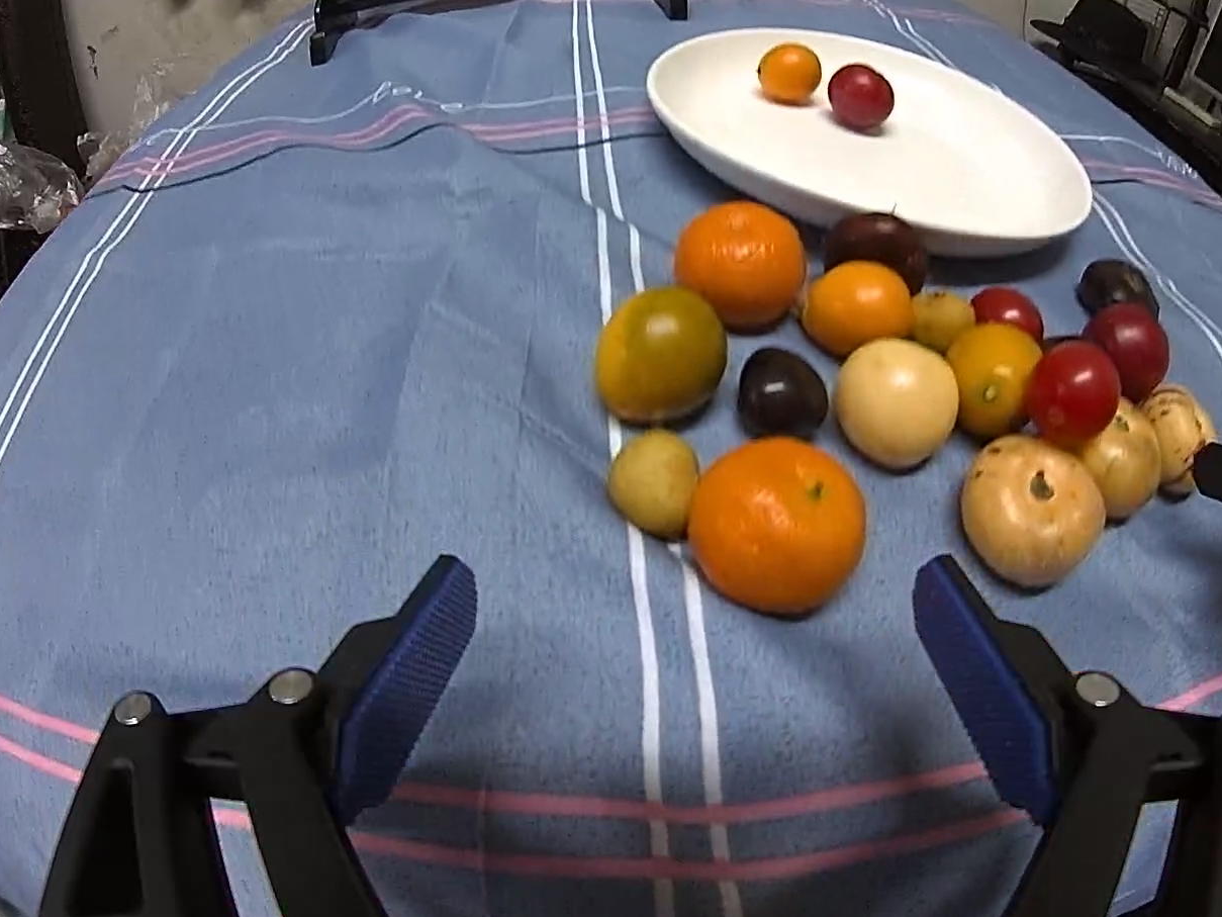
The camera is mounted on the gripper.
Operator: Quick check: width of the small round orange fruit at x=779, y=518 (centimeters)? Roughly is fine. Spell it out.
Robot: four centimetres
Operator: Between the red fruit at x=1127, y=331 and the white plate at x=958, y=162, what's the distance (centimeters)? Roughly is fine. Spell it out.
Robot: eighteen centimetres
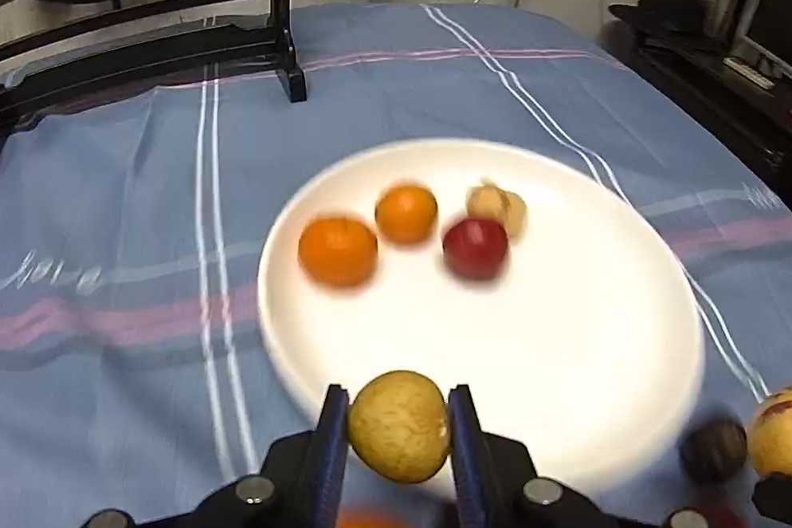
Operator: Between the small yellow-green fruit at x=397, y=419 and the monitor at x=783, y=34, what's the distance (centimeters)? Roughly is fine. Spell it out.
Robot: one hundred sixty-two centimetres
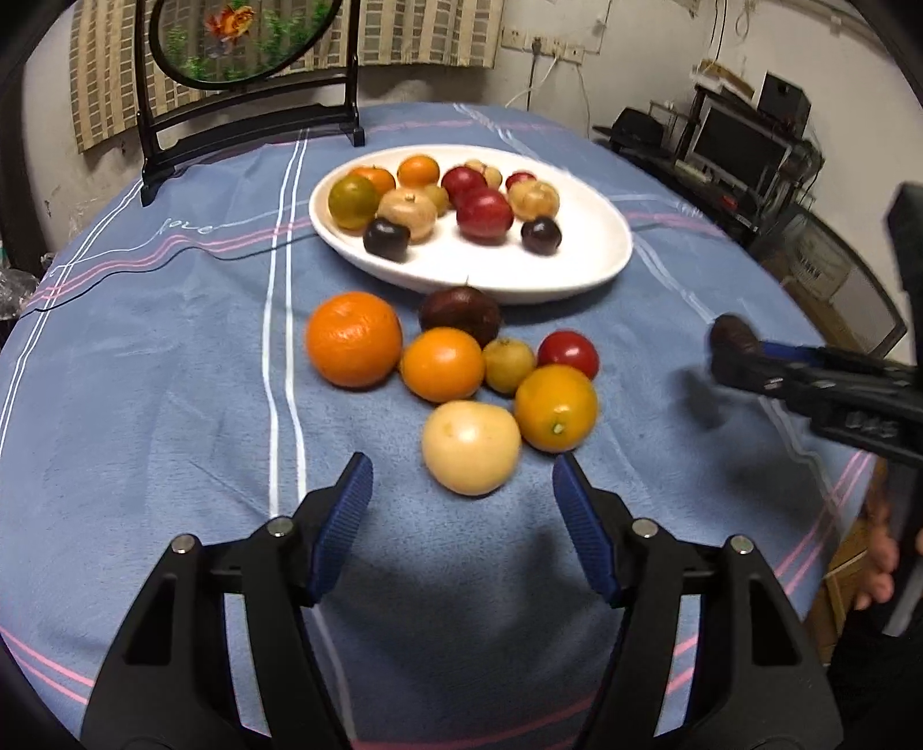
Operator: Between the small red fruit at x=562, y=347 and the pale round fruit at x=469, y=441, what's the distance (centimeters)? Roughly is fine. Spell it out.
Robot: seven centimetres
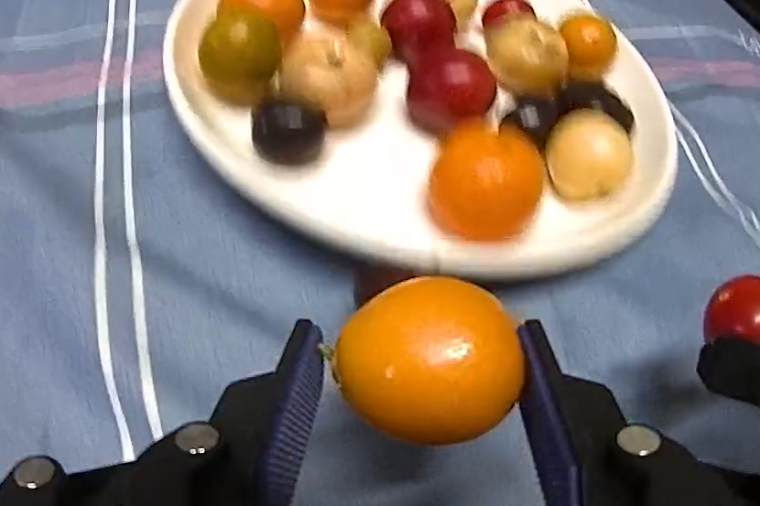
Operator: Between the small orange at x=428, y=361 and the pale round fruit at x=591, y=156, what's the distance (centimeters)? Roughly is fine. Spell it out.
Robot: sixteen centimetres
